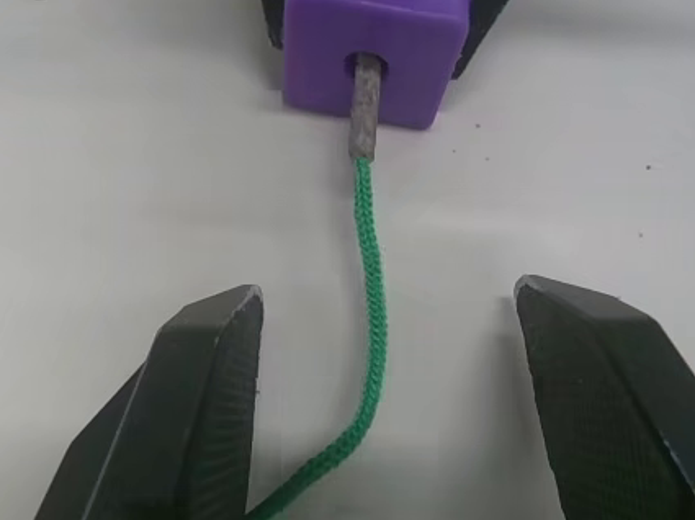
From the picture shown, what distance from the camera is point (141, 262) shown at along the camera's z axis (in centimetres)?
10.3

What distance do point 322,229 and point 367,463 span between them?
0.04 m

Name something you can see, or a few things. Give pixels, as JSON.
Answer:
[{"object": "lace", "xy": [372, 268]}]

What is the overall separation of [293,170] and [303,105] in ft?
0.04

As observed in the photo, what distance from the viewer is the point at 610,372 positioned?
68 millimetres

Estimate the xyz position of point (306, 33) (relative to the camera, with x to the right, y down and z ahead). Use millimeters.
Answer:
(-7, -36, 101)

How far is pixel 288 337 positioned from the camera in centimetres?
9.9

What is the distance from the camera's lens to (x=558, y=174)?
116 mm

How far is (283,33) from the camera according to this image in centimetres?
10.4

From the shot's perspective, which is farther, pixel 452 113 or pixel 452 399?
pixel 452 113

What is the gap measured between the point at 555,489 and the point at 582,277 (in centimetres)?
3.5

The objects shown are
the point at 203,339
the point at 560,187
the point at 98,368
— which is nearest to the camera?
the point at 203,339

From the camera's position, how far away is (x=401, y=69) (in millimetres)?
105

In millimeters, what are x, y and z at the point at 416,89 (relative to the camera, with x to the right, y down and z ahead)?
(12, -29, 109)

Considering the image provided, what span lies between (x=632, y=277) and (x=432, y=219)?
0.113 feet

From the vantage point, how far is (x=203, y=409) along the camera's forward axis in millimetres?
65

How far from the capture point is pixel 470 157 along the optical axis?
0.12 metres

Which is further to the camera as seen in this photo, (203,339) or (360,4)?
(360,4)
